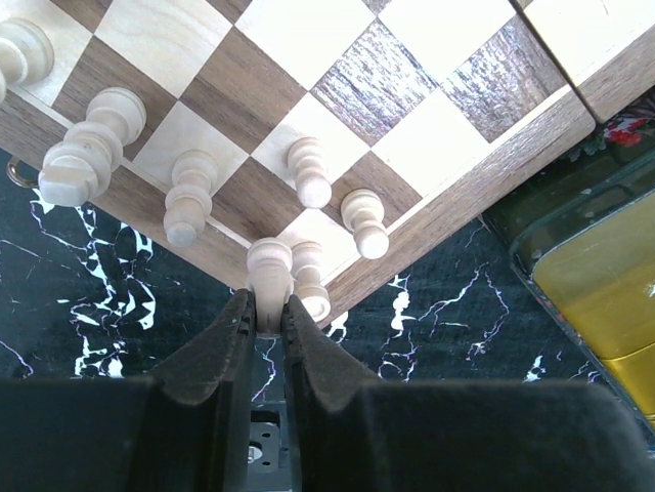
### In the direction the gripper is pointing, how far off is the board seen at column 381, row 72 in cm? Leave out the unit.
5.1

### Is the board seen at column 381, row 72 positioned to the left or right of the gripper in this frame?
right

